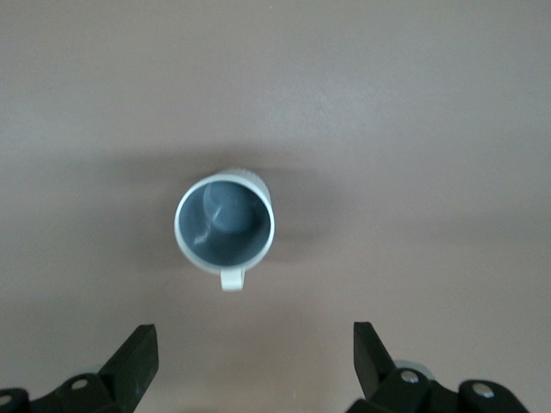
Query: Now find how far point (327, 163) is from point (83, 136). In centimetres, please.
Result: 26.2 centimetres
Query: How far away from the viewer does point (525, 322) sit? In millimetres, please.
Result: 403 millimetres
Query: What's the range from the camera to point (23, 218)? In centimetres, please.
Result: 37.0 centimetres
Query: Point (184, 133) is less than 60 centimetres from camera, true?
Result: yes
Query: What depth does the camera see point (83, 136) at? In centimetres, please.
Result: 35.2 centimetres
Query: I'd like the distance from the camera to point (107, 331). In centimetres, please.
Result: 40.2 centimetres
